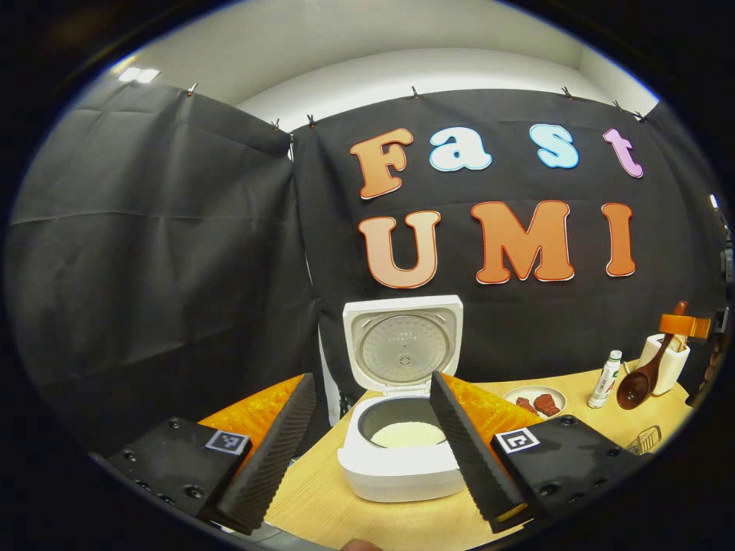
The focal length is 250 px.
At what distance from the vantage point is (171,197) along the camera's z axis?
0.49 meters

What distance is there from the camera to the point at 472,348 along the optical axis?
31.53 inches

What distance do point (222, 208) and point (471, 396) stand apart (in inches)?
33.22

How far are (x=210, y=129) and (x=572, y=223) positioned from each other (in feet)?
4.32

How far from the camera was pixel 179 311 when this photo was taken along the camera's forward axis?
0.50m

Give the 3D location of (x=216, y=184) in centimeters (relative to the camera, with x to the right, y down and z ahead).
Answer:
(-50.2, -34.5, 65.2)

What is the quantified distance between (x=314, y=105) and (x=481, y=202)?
3.648 feet

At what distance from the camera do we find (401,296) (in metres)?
0.93

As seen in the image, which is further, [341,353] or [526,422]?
[341,353]

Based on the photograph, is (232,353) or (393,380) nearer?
(393,380)

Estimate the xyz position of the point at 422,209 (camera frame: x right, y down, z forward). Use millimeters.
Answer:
(200, -276, 852)

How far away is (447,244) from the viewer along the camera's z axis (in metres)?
0.82

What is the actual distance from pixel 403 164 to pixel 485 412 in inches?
38.25

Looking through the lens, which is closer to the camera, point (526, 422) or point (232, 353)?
point (526, 422)

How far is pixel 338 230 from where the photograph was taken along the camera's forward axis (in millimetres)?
1049

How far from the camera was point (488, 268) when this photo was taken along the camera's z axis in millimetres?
751

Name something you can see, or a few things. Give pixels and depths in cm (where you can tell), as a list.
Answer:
- rice cooker [403, 428]: 46.6 cm
- counter [369, 520]
- white chopstick holder [668, 363]

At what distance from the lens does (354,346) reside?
0.49m
